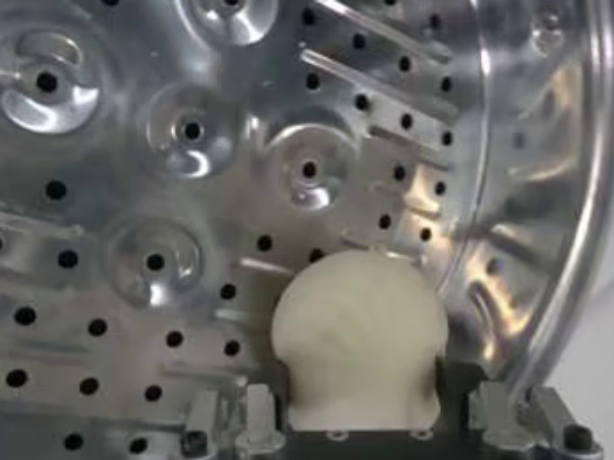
**Question:** What's the range from the camera to the spot at column 271, row 170? A rough figure will do. Reply in plain English.
**Answer:** The spot at column 271, row 170 lies at roughly 238 millimetres from the camera.

**Question:** Length of the straight line joining the spot at column 333, row 420 and the spot at column 121, row 317? A rough figure will do. Reply in plain English.
**Answer:** The 3D distance between the spot at column 333, row 420 and the spot at column 121, row 317 comes to 88 millimetres.

**Question:** how far away is the spot at column 121, row 317 from the camera in this shot
A rough figure will do. Reply in plain English.
**Answer:** The range from the camera to the spot at column 121, row 317 is 221 millimetres.

**Question:** distance camera the spot at column 333, row 420
A rough figure will do. Reply in plain English.
**Answer:** The picture puts the spot at column 333, row 420 at a depth of 219 millimetres.

**Question:** Range to the spot at column 308, row 38? A rough figure will do. Reply in plain English.
**Answer:** The depth of the spot at column 308, row 38 is 237 millimetres.

**Question:** Determine whether the spot at column 554, row 326 is positioned at a distance of less than 370 millimetres from the camera. True or false?
**Answer:** True.

